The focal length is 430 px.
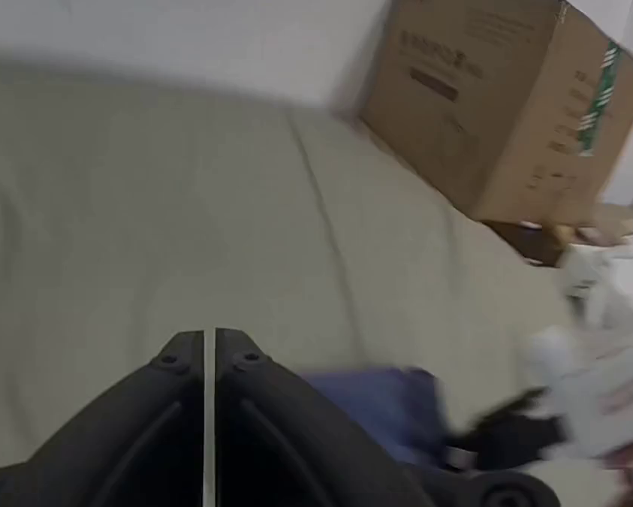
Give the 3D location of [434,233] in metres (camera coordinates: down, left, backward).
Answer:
(-0.027, -0.200, -0.718)

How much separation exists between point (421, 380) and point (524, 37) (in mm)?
738

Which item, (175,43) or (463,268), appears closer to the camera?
(463,268)

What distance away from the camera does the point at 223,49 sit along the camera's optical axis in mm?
1047

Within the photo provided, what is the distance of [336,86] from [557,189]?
71.6cm

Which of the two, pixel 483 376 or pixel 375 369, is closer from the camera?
pixel 375 369

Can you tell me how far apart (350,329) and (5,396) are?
1.044ft

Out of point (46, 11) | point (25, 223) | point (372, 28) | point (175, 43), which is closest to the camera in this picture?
point (25, 223)

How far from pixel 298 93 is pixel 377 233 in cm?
75.2

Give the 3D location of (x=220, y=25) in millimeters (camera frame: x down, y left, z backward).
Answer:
(-601, 238, -998)

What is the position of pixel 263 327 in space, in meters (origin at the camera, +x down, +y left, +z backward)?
(0.069, 0.047, -0.394)

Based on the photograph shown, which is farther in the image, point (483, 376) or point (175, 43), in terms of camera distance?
point (175, 43)

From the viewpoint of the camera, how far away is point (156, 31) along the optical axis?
37.04 inches

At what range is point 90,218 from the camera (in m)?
0.41

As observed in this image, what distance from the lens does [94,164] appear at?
0.49 m

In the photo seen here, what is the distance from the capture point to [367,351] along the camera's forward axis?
426 millimetres

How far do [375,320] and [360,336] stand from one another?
0.04 metres

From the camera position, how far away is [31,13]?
2.518ft

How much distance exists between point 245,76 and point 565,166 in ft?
2.94

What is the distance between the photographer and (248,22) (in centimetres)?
102.3

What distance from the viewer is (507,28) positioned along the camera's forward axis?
0.81 meters

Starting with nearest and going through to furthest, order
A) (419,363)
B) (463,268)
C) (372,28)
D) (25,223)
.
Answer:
(25,223) → (419,363) → (463,268) → (372,28)

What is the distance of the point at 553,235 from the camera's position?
987mm
